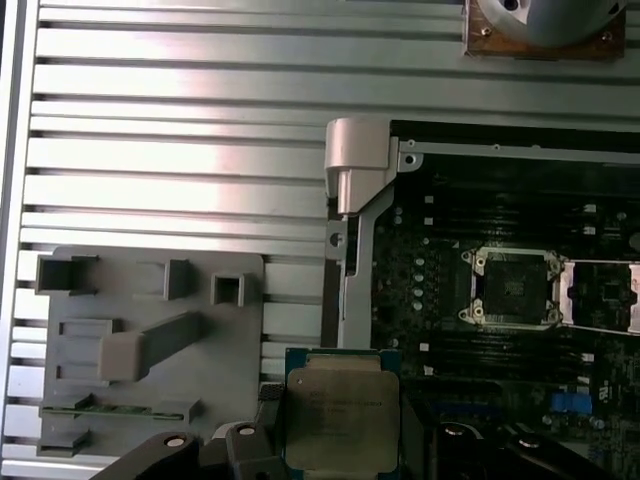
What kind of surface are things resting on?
A grooved, silver metal surface

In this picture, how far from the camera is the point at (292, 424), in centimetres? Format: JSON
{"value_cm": 14.9}

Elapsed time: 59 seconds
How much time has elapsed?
59 seconds

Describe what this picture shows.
A black gripper holds a computer processor, with a circuit board on the right and a gray holder with slots and a post on the left.

